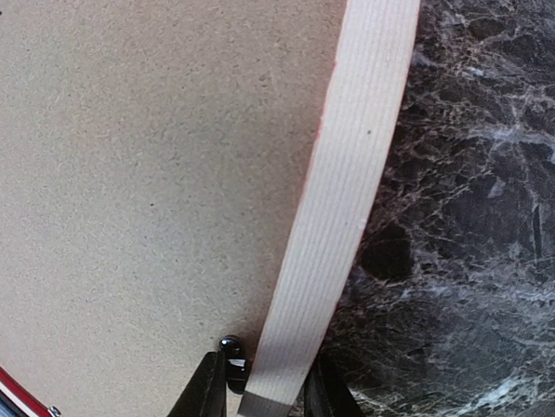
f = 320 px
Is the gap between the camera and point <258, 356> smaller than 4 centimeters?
No

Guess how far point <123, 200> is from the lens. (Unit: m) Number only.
0.098

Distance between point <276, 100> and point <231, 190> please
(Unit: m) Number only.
0.028

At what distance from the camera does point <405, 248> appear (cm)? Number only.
8.6

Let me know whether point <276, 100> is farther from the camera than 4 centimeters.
Yes

